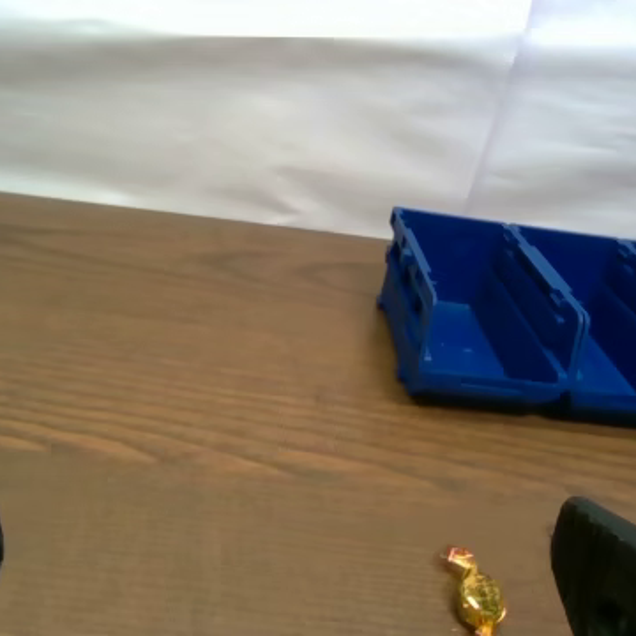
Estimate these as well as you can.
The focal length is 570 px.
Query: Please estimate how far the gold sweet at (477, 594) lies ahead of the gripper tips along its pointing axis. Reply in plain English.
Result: For the fingertips to be even with the gold sweet at (477, 594), the arm must advance 11.3 centimeters.
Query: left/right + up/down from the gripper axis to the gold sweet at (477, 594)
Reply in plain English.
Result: The in-plane displacement from the gripper axis to the gold sweet at (477, 594) amounts to 9.1 centimeters to the right and 15.6 centimeters down.
